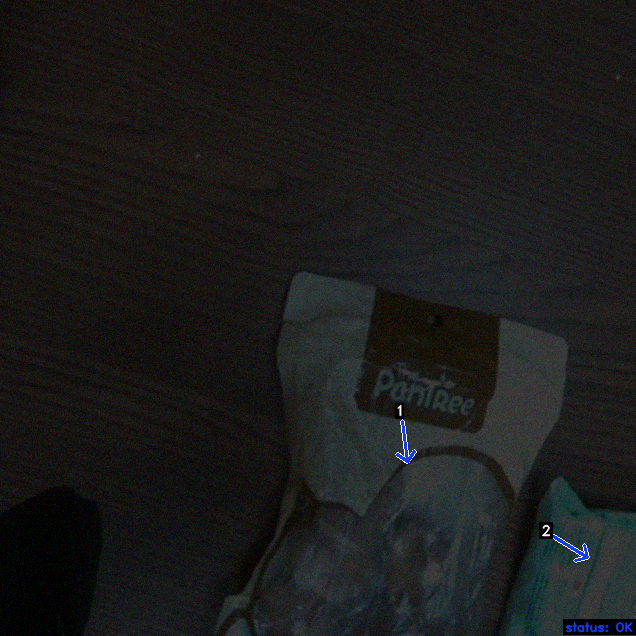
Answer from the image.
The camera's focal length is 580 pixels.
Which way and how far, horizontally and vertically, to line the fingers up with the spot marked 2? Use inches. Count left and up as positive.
-4.4, -6.4
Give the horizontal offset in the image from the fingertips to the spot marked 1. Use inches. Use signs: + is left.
-0.8
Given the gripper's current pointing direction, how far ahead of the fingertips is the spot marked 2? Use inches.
5.3
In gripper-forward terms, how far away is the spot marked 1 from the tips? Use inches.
6.0
